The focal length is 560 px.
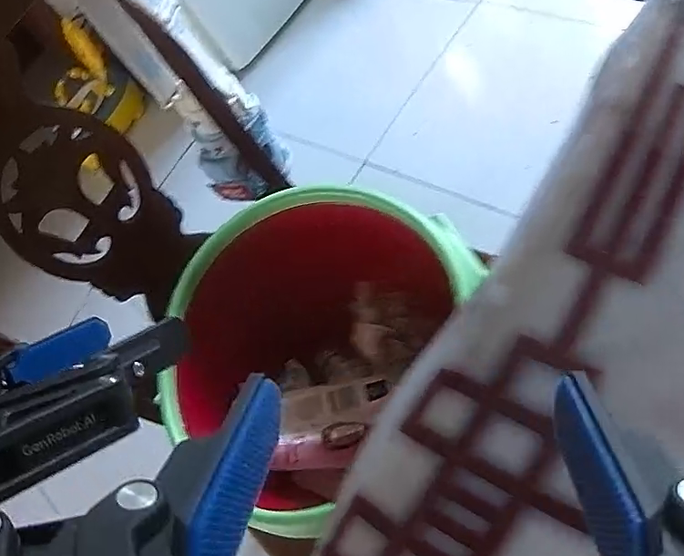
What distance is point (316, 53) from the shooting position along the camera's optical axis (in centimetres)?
154.3

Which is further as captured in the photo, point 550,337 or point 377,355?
point 377,355

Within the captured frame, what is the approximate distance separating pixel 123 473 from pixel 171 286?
32.04 inches

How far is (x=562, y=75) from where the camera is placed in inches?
46.11

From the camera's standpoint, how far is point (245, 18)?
155.3 cm

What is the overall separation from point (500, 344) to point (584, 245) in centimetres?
6.1

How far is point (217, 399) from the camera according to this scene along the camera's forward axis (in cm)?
45.0

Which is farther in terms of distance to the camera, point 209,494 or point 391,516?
point 391,516

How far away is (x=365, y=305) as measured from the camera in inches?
19.72

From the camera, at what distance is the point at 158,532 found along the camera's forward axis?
75 millimetres

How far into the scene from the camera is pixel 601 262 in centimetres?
23.6

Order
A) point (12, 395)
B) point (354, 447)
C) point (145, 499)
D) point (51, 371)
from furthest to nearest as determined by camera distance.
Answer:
point (354, 447)
point (51, 371)
point (12, 395)
point (145, 499)

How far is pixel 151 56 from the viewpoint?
23.13 inches

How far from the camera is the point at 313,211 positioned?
1.396 feet

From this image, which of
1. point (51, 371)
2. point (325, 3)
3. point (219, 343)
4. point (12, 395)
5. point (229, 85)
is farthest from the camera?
point (325, 3)

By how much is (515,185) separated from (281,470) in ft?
2.84

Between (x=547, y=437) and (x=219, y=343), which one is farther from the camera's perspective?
(x=219, y=343)

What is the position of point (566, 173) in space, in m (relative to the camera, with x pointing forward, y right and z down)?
(0.266, 0.113, -0.053)

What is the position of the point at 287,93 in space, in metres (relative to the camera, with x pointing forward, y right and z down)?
(1.513, -0.162, -0.513)

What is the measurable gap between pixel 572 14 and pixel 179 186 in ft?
3.82

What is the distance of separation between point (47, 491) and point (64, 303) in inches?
21.25

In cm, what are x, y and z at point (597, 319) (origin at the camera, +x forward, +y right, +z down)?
(22.7, 11.1, 1.9)

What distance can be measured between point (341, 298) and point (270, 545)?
28.4cm
